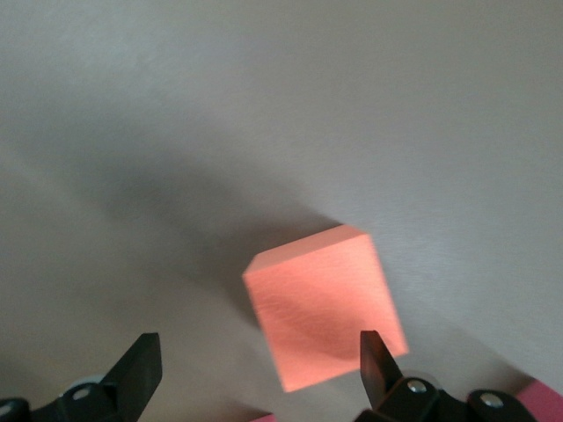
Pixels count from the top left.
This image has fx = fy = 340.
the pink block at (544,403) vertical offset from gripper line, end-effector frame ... down 0.060 meters
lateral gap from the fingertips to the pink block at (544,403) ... right 0.168 meters
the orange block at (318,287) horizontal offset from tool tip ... right 0.026 meters
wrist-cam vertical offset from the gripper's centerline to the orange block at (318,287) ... up 0.029 meters
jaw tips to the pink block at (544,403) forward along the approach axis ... 0.031 meters
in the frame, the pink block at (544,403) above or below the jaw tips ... below
